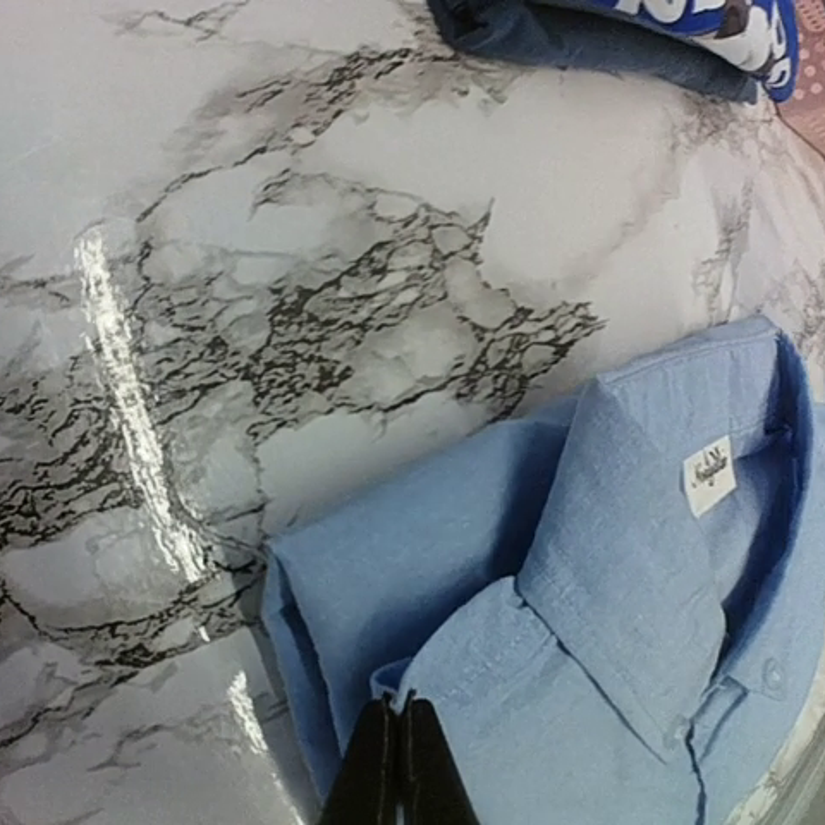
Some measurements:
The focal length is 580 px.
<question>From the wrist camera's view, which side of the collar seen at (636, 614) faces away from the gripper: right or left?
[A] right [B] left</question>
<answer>[A] right</answer>
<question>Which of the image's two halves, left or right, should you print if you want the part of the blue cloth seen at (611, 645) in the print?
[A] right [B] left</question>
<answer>[A] right</answer>
